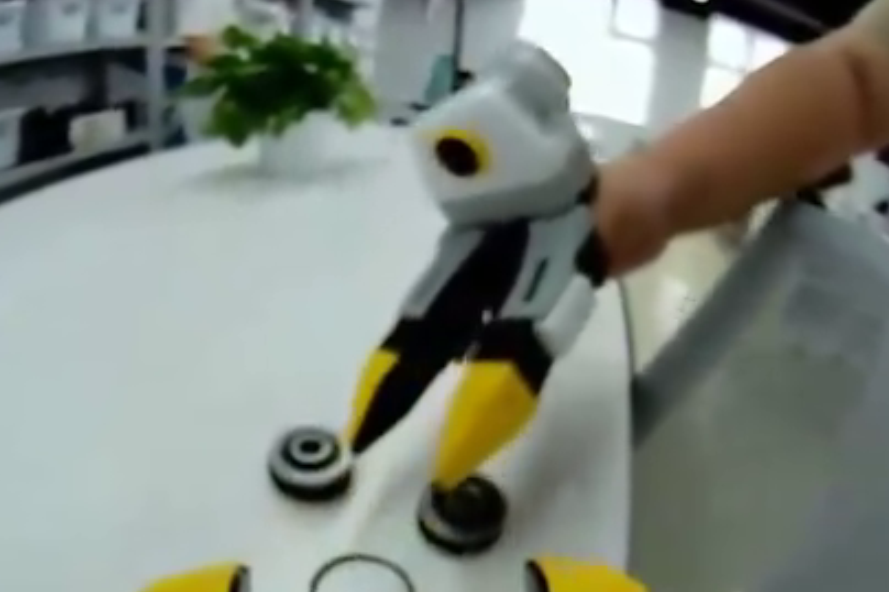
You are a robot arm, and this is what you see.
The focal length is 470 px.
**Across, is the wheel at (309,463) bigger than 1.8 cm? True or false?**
true

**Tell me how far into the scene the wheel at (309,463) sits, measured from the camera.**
roughly 21.9 cm

